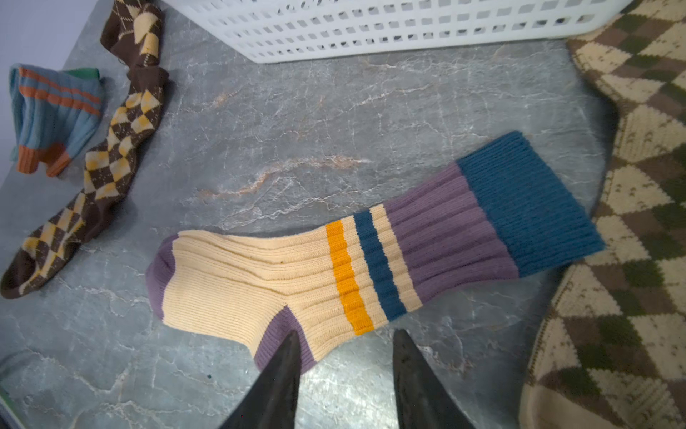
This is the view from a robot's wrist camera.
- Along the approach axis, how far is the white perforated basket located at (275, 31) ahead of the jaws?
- 16.5 cm
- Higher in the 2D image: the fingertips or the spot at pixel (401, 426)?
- the fingertips
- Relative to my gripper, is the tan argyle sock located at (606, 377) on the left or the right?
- right
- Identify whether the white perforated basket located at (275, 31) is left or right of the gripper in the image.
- left
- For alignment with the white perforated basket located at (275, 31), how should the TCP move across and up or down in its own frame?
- left 5.7 cm / up 11.9 cm
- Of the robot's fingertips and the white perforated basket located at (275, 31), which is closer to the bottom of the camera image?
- the robot's fingertips
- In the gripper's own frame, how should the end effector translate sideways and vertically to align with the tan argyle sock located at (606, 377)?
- right 12.1 cm / down 2.8 cm
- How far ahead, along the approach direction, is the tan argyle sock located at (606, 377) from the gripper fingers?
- 0.6 cm
